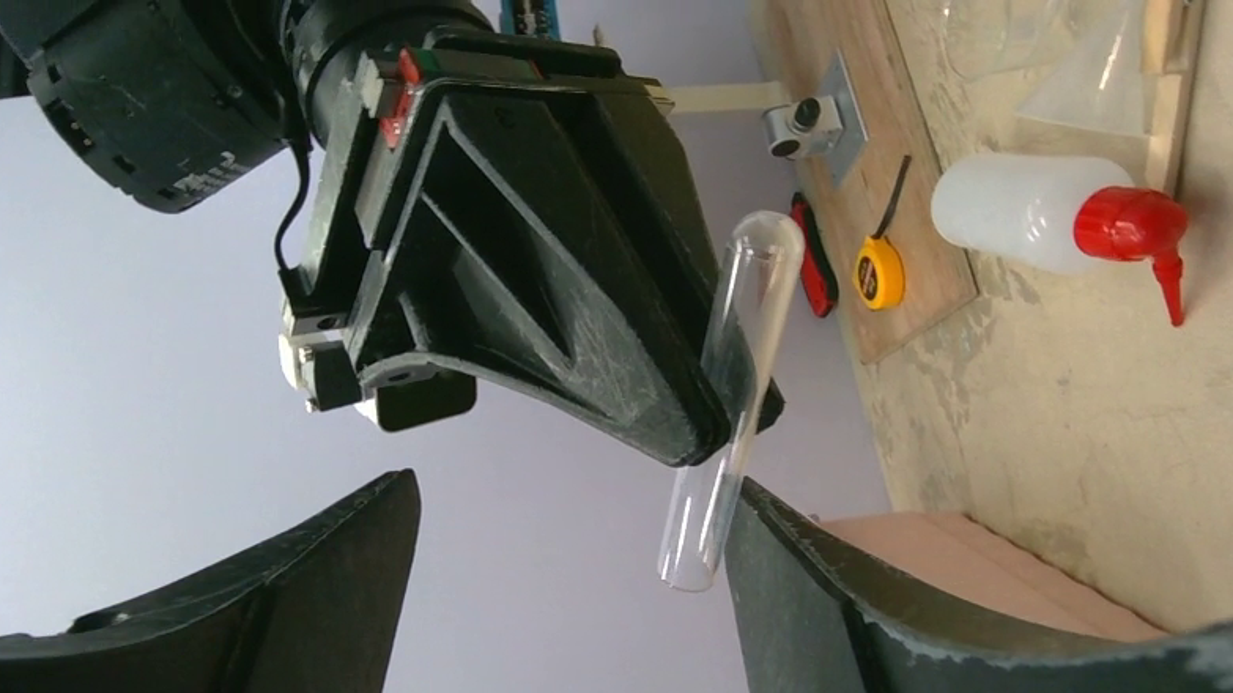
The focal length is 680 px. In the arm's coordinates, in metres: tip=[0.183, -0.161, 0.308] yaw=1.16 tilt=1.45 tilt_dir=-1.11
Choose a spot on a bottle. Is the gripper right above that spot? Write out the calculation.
Bottle: at (1054, 213)
Where the gripper would land: right of the image
Error right in the image ≈ -0.041 m
Error up in the image ≈ -0.200 m
Image right, in the arm's axes = (cos(yaw), sin(yaw)) = (cos(1.16), sin(1.16)) = (0.399, 0.917)
Image up, in the arm's axes = (-sin(yaw), cos(yaw)) = (-0.917, 0.399)
Move = error right · image right + error up · image up = -0.041 · (0.399, 0.917) + (-0.200) · (-0.917, 0.399) = (0.167, -0.117) m
New position = tip + move = (0.183, -0.161) + (0.167, -0.117) = (0.350, -0.278) m
Length of the move = √(0.167² + (-0.117)²) = 0.204 m
Lined up (within 0.02 m)? 0.204 ≥ 0.02, so no
